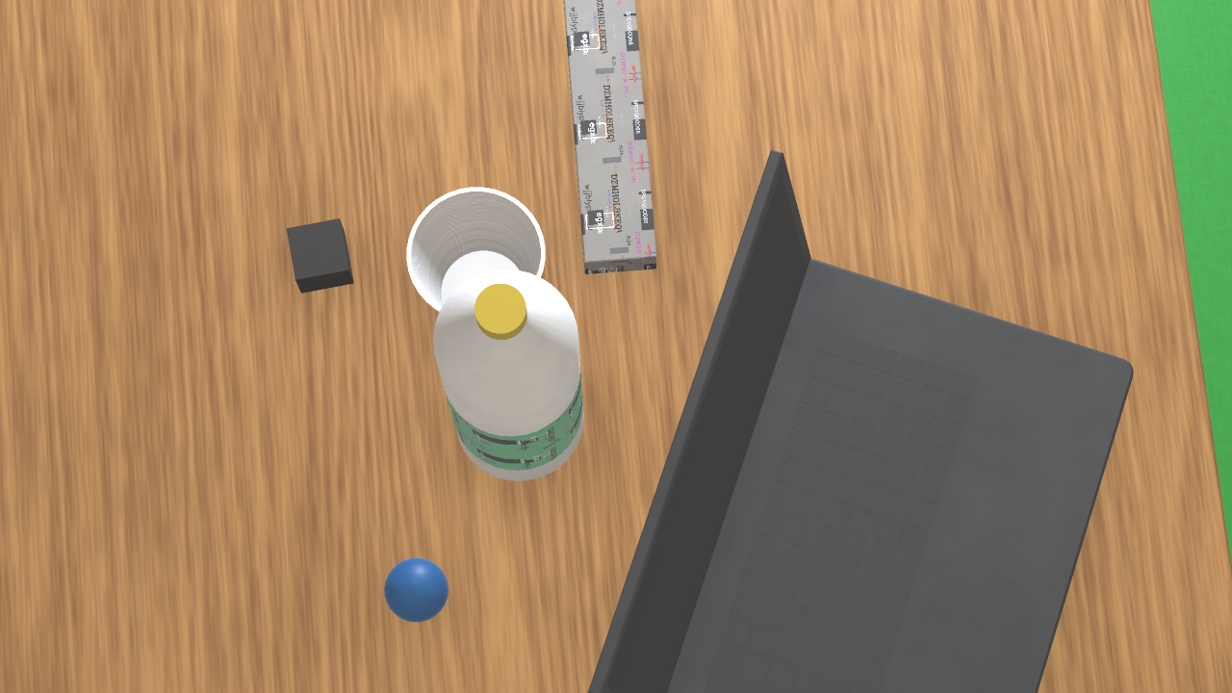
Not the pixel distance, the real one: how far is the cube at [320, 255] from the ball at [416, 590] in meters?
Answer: 0.24 meters
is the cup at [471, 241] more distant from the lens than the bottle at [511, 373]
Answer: yes
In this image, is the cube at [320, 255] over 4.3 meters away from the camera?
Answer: no
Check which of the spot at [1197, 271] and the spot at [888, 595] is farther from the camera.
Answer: the spot at [1197, 271]
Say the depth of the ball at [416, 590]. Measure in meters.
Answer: 1.90 meters
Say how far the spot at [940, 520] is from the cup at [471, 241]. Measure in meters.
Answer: 0.37 meters
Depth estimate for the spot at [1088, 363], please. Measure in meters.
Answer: 1.97 meters
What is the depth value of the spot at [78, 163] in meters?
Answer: 2.02 meters
